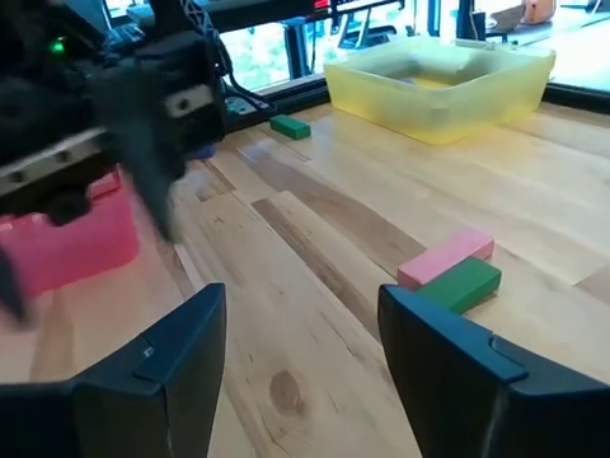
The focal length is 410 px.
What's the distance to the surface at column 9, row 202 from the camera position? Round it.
It's about 16cm away.
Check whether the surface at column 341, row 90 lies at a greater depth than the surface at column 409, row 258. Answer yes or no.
yes
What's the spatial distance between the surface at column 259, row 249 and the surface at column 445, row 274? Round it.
Best guess: 15cm.
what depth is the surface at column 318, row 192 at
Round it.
Looks like 43cm.
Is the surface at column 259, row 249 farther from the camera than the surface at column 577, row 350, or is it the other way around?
The surface at column 259, row 249 is deeper.
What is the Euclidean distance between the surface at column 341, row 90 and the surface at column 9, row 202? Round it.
~52cm
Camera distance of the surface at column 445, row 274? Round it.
28cm, roughly.
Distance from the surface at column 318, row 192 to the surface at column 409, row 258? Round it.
Straight line: 14cm.
